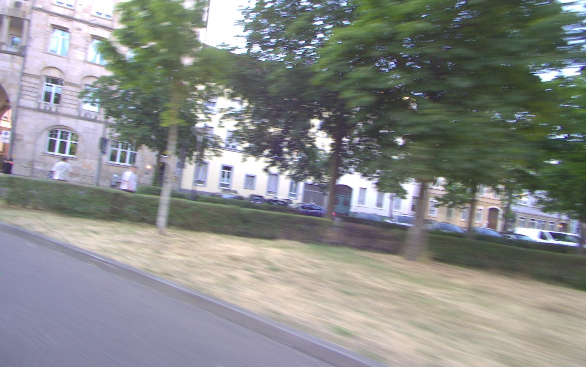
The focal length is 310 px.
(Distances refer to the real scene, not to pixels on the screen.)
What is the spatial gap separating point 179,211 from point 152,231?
1.05 meters

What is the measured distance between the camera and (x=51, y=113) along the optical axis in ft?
85.9

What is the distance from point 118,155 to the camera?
93.7ft

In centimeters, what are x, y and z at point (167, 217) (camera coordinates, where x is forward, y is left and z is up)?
(820, 331, -86)

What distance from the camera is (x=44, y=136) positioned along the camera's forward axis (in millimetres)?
26542

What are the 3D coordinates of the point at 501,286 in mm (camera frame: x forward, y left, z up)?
(6296, -4234, -2024)

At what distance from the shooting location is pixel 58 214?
8066mm

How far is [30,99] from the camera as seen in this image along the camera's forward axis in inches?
1025

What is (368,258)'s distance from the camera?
7.46 meters

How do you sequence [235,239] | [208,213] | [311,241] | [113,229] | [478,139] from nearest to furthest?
[478,139]
[113,229]
[235,239]
[208,213]
[311,241]

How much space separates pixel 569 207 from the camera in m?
17.3

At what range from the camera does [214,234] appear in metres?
8.25

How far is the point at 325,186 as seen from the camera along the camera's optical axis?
30144 mm

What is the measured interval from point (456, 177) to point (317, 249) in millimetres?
3799

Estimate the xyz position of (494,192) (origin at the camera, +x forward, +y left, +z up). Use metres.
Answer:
(13.57, -8.77, -0.40)

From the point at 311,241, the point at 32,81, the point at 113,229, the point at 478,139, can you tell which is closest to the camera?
the point at 478,139

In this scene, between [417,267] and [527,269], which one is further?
[527,269]

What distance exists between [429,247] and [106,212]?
8922 mm

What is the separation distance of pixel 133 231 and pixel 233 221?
249 cm

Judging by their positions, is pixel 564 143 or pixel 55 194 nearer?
pixel 55 194

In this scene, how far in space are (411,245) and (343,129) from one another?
6.58 m

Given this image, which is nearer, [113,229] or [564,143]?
[113,229]

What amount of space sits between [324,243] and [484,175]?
14.3ft
